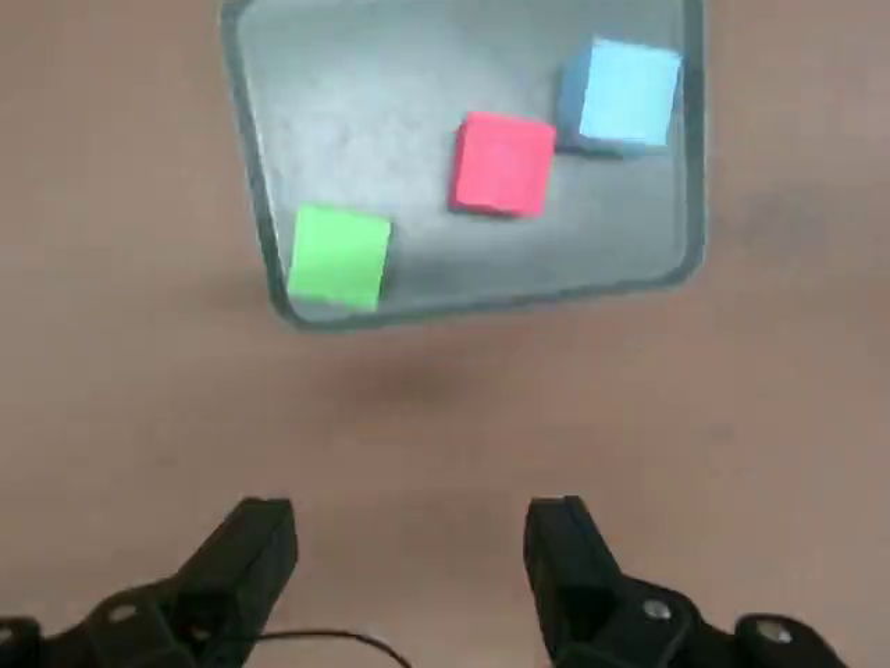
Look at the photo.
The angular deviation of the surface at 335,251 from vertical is 89°.
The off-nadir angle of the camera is 14°.
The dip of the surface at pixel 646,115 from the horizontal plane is 1°.
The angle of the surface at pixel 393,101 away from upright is 90°.
